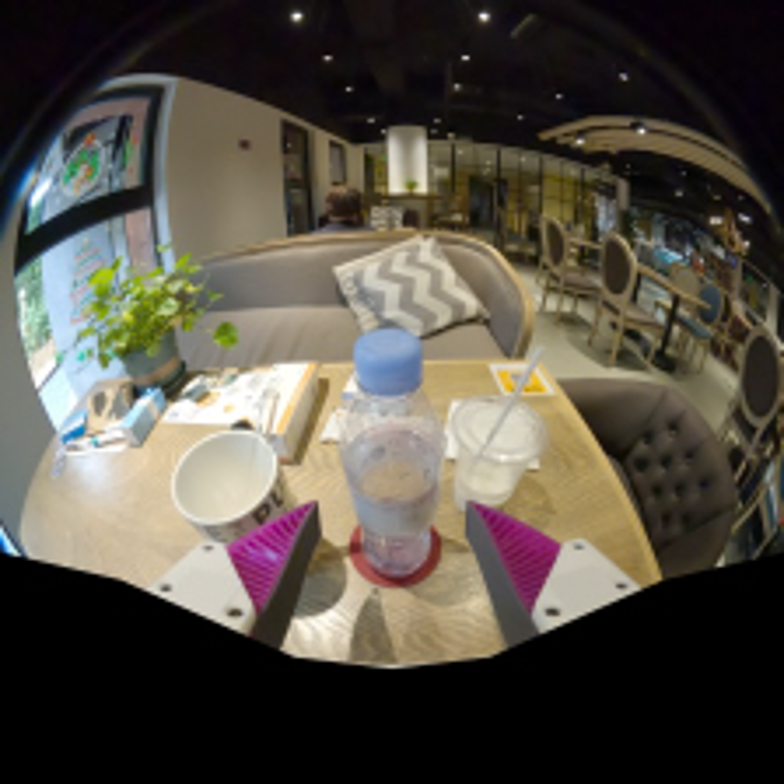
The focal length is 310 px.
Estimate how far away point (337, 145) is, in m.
4.112
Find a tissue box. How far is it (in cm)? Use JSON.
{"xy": [148, 411], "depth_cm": 40.3}
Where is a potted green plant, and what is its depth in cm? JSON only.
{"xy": [145, 348], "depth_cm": 41.2}
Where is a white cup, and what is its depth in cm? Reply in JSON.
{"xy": [225, 484], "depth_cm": 22.2}
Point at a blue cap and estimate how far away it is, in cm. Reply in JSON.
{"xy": [386, 362], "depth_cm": 13.4}
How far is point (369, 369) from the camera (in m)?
0.136
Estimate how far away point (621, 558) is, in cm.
22.3
